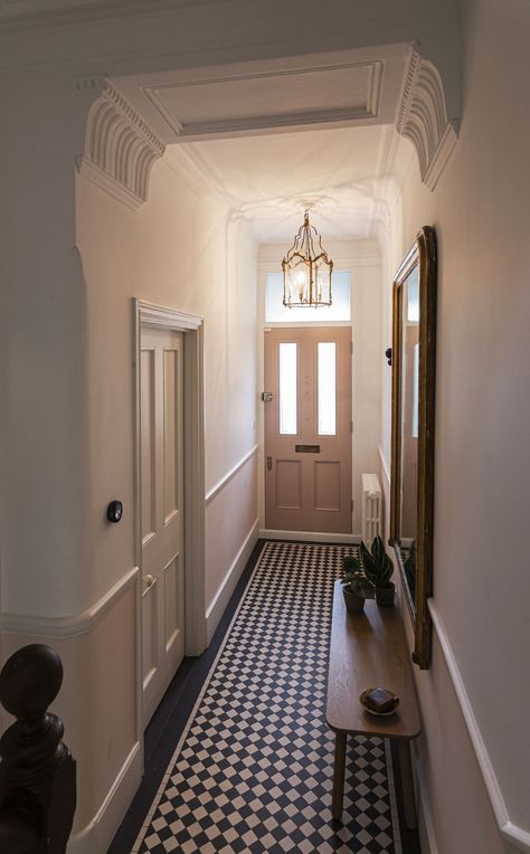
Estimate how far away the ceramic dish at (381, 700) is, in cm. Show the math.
Opposite edges: (360, 702), (399, 702)
Physical span ≈ 14.3 cm
Apparent span = 399 - 360 = 39 px
Focal length ≈ 530 px
Distance from the camera = focal length · physical span / apparent span = 530 · 14.3 / 39 = 194.3 cm
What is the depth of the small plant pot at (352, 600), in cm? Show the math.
Opposite edges: (352, 590), (352, 614)
Physical span ≈ 11.9 cm
Apparent span = 614 - 590 = 24 px
Distance from the camera = focal length · physical span / apparent span = 530 · 11.9 / 24 = 262.8 cm
